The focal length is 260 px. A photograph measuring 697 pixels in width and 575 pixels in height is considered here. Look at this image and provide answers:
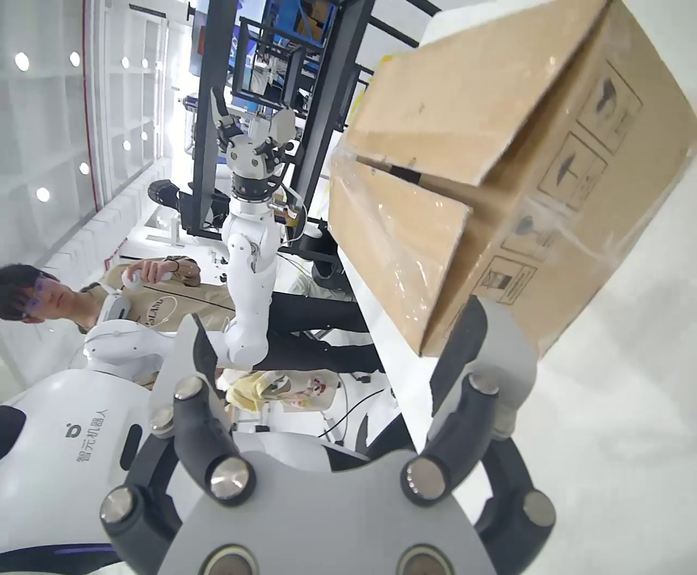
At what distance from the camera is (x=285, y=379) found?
129.1 cm

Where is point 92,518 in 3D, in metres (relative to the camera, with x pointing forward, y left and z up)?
(0.281, 0.306, -0.287)

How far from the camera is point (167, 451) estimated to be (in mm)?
72

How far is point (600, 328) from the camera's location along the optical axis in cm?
22.5

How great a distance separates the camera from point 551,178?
0.16 meters

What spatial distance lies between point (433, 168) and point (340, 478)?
201 millimetres

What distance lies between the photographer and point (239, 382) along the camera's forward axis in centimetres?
124.0

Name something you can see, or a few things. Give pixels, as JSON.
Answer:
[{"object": "box", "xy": [479, 179]}]

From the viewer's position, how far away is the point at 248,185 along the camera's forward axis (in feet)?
1.45

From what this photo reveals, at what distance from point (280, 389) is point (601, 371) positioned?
1288mm

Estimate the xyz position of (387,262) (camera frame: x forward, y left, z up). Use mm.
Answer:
(257, -43, 18)

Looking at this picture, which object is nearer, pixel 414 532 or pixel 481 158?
pixel 414 532

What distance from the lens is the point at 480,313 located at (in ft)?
0.28

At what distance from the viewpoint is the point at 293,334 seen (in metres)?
1.12

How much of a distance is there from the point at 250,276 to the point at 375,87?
1.285 feet

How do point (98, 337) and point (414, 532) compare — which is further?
point (98, 337)

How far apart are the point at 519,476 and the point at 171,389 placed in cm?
10.4
